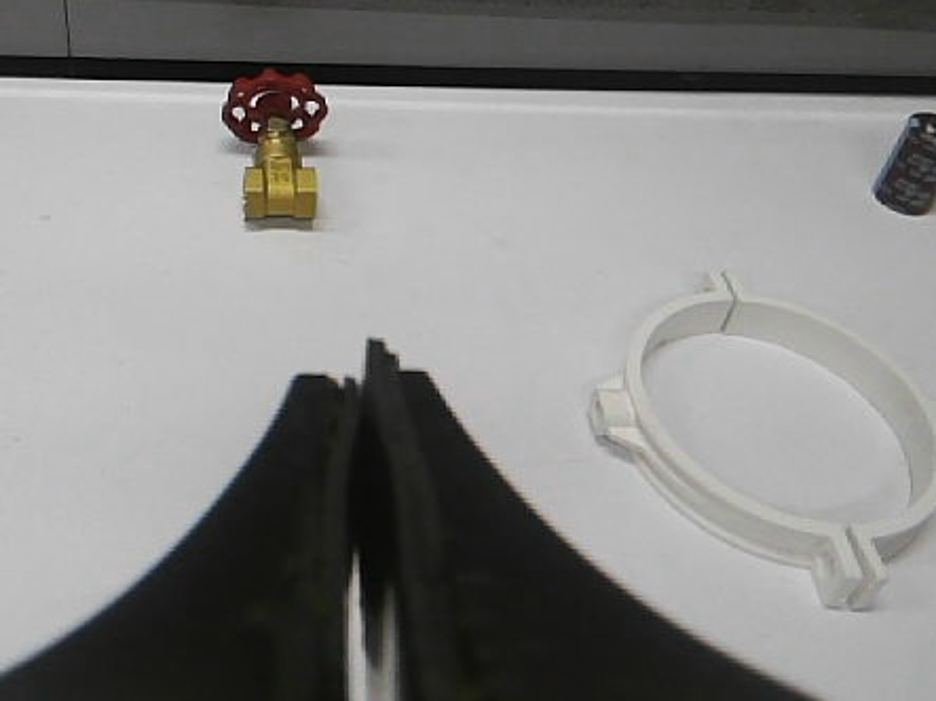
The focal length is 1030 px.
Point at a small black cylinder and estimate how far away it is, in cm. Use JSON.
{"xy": [926, 155], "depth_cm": 52.4}
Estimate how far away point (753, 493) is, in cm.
39.7
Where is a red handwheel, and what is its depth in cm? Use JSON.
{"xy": [267, 96], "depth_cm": 50.7}
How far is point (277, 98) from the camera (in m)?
0.508
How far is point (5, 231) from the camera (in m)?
0.468
